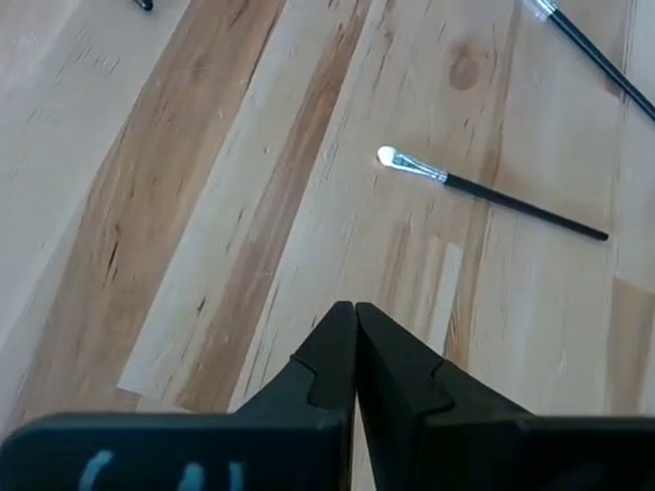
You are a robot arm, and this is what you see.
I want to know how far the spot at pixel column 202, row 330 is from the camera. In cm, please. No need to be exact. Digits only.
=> 18
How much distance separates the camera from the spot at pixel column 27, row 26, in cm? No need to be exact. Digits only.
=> 20
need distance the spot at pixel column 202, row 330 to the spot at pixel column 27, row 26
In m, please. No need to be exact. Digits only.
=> 0.16
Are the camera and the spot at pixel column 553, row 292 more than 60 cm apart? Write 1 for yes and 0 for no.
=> 0
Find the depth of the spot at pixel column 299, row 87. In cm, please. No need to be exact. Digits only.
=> 23
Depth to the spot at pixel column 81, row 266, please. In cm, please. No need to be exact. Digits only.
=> 18
